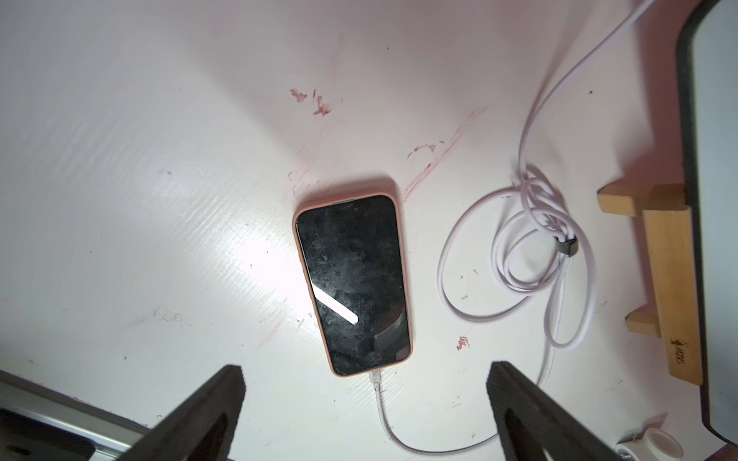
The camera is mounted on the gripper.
to reach the phone at (347, 231) do the jaws go right? Reply YES or NO.
NO
In your own frame, how far and which ways do you need to move to touch the wooden stand at (657, 204)? Give it in inches. No need to be exact. Spell it out.
eight inches to the right, one inch up and four inches forward
How much farther forward along the approach axis is the phone at (347, 231) than the fingertips? Give it in inches. No need to be exact. Spell it out.
four inches
